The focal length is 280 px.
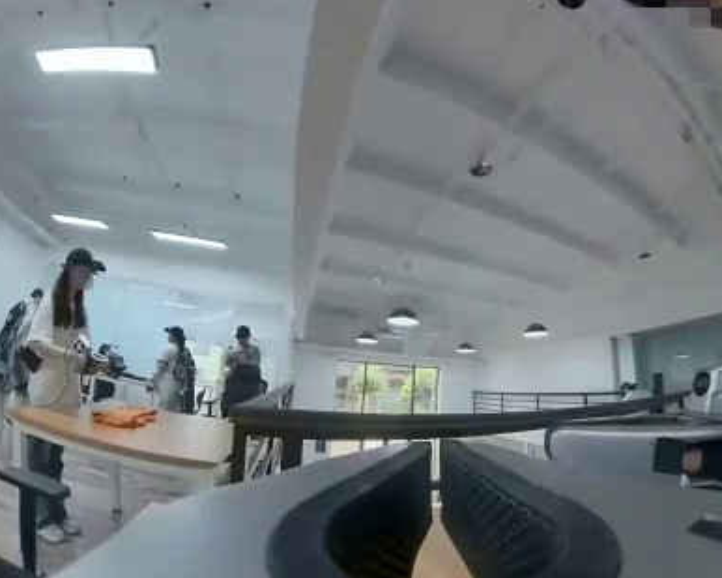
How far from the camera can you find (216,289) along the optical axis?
550.9 cm

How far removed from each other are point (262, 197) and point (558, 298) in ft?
22.245

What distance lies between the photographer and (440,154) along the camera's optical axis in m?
3.240

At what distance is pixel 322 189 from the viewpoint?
1736 millimetres

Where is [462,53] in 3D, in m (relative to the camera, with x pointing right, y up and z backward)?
(0.763, 2.092, -1.953)

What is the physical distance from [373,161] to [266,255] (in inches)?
125.88

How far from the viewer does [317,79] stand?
101.8cm

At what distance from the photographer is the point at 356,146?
3393 mm

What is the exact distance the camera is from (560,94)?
197.3 centimetres

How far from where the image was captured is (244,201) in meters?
4.772

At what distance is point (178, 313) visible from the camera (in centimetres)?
517.1

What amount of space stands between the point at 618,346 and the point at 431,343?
450.9cm

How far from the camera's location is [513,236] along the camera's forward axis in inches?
179.55

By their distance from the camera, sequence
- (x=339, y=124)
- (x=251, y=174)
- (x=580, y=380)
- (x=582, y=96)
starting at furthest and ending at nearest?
(x=580, y=380) > (x=251, y=174) > (x=582, y=96) > (x=339, y=124)

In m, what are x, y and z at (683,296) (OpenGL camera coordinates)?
(6.064, -0.104, -3.189)

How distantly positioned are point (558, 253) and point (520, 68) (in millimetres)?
4094

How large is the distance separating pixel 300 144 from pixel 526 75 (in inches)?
87.80

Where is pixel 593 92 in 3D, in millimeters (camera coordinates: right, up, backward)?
(2095, 1974, -1795)

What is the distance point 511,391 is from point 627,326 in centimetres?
316.1

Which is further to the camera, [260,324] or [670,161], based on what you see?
[260,324]

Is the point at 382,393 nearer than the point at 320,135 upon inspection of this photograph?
No

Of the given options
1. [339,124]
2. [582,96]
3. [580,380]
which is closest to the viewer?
[339,124]
